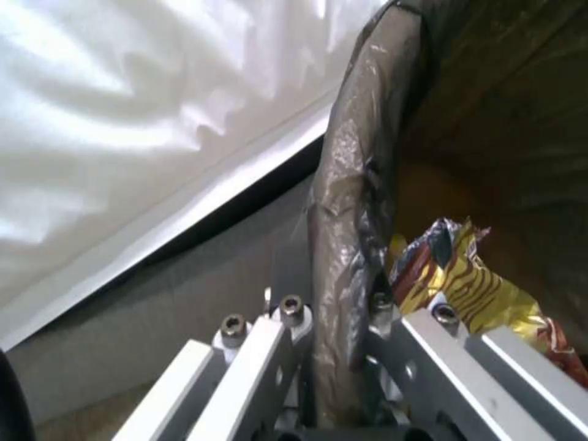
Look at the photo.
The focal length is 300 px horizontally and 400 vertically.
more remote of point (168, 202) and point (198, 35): Point (168, 202)
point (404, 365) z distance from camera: 9.1 cm
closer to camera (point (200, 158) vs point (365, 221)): Point (365, 221)
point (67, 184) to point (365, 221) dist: 27.3 cm
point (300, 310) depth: 10.4 cm
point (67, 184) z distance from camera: 26.1 cm
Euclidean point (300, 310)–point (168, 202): 25.8 cm
